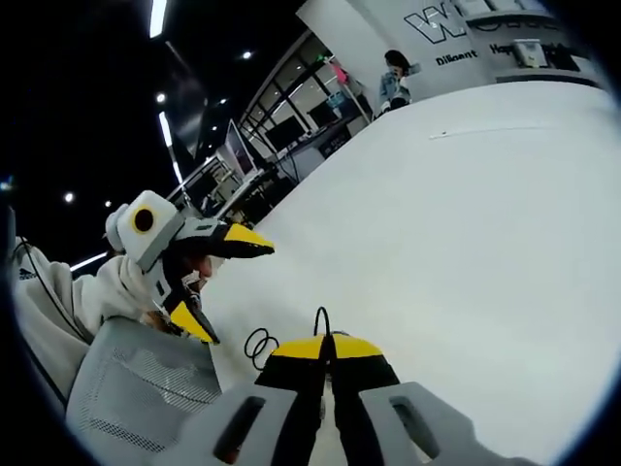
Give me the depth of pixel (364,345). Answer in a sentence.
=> Relative to the camera, pixel (364,345) sits at a depth of 8.9cm.
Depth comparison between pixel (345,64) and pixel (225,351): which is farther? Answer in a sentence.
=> Comparing how far pixel (345,64) and pixel (225,351) are from the camera, the farther is pixel (345,64).
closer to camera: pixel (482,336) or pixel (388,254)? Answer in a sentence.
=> Of pixel (482,336) and pixel (388,254), nearest the camera position is pixel (482,336).
